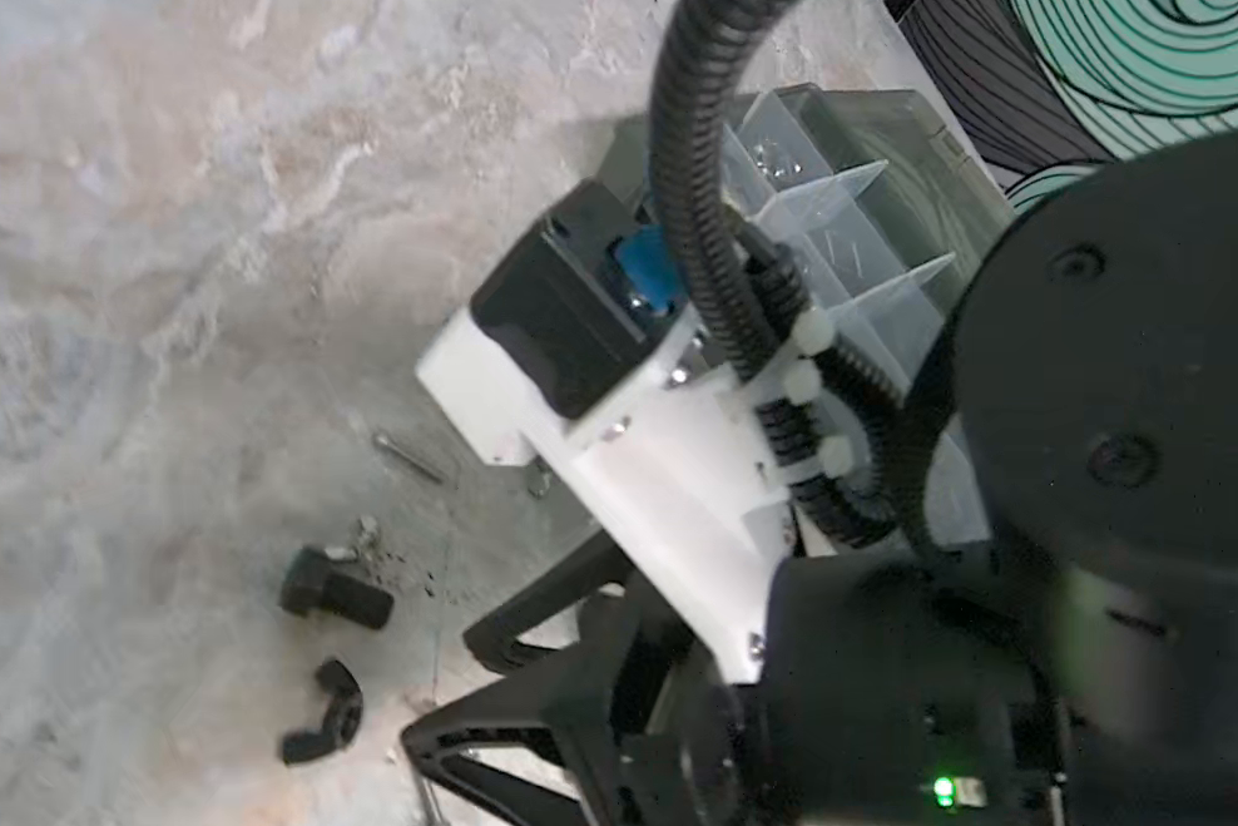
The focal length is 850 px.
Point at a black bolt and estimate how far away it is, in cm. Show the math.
Location: (316, 587)
Endpoints: (288, 570), (380, 628)
Apparent size = √((380 − 288)² + (628 − 570)²) = 109 px
Real size ≈ 4.2 cm
Distance = focal length × real size / apparent size = 850 × 4.2 / 109 = 32.8 cm
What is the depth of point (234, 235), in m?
0.394
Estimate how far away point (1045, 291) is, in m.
0.103
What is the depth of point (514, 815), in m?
0.228
